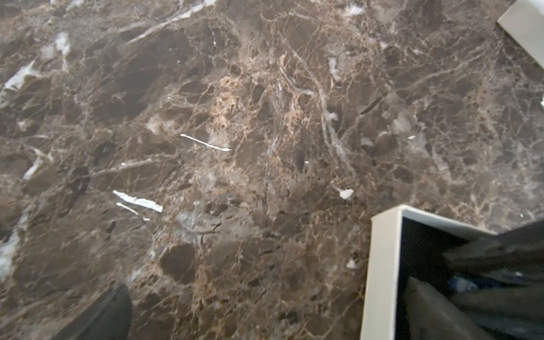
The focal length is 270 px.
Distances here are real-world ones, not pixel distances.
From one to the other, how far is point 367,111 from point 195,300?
12.6 cm

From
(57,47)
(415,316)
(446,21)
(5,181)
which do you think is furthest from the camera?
(446,21)

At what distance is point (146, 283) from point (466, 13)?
246mm

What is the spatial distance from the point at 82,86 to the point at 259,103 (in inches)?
3.96

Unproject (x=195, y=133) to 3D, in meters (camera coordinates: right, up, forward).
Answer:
(-0.041, 0.019, 0.147)

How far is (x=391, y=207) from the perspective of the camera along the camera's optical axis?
0.14m

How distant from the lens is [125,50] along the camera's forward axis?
15.9 cm

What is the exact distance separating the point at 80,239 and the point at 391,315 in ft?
0.44

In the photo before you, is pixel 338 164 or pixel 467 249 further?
pixel 338 164

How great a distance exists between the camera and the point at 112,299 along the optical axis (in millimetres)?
89

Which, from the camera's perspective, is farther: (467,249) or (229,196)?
(229,196)

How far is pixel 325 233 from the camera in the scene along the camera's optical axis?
138mm

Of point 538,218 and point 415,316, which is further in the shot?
point 538,218

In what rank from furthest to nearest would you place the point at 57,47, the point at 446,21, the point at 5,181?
the point at 446,21, the point at 57,47, the point at 5,181

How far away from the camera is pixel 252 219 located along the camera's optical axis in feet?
0.45

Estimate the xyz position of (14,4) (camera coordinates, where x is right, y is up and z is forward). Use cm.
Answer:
(-16.3, 9.8, 16.3)

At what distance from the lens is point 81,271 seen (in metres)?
0.13

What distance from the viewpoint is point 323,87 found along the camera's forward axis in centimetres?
16.0

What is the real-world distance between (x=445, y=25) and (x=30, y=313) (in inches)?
10.61

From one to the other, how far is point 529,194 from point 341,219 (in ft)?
0.34

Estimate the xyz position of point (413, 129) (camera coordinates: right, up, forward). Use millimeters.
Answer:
(80, 22, 156)

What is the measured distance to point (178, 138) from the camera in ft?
0.48

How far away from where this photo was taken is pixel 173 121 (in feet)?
0.49
